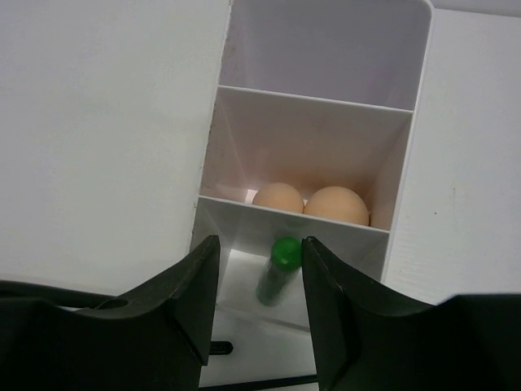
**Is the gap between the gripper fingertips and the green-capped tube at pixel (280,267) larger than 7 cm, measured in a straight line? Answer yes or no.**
No

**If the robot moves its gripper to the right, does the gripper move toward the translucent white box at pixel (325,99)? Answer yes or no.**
Yes

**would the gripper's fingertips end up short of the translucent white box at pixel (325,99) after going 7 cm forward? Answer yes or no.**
No

